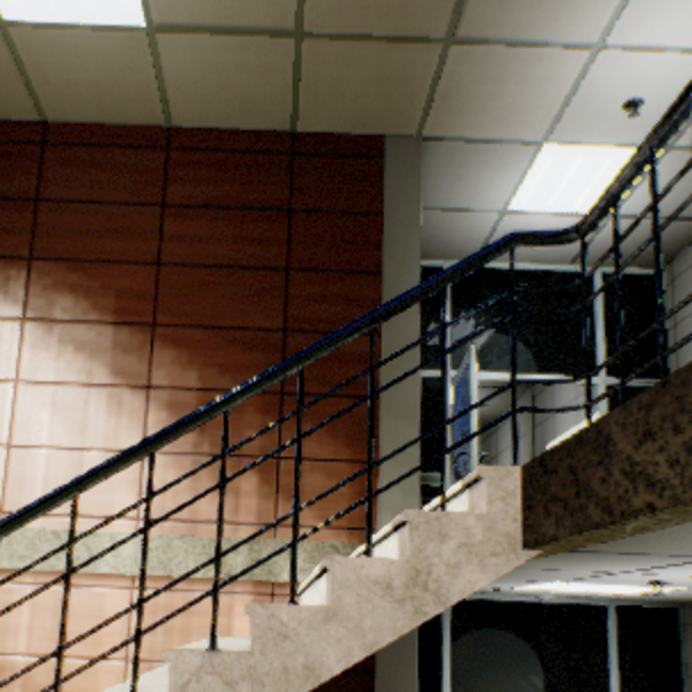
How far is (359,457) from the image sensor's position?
538 cm

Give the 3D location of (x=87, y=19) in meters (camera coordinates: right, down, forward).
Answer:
(-1.75, -2.12, 5.20)

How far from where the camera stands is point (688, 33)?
5483 mm

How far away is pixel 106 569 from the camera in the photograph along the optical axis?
485 cm

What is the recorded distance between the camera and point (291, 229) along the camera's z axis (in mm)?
6000

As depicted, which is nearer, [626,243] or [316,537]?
[316,537]

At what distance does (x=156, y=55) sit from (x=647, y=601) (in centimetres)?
644

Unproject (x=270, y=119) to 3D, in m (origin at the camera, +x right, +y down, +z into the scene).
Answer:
(-0.63, -1.71, 6.16)

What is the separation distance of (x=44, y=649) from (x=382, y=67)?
475 centimetres

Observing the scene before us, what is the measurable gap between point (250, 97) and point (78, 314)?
2084 millimetres

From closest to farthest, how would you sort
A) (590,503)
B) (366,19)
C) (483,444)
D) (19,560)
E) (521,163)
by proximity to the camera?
(590,503) < (19,560) < (366,19) < (521,163) < (483,444)

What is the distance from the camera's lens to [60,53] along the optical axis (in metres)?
5.46

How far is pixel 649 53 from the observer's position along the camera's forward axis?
5640mm

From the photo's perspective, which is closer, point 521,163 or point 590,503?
point 590,503

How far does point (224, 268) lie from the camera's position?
5.83 meters

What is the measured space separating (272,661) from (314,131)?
4817 mm

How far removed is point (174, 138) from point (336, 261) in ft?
5.50

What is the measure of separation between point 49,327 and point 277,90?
2461 mm

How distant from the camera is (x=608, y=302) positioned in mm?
8306

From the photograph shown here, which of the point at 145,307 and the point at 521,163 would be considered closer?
the point at 145,307

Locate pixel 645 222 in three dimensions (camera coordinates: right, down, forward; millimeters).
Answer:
(2778, -1071, 7616)

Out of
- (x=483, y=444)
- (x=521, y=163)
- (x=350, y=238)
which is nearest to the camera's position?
(x=350, y=238)

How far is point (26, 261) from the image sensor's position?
18.6 ft
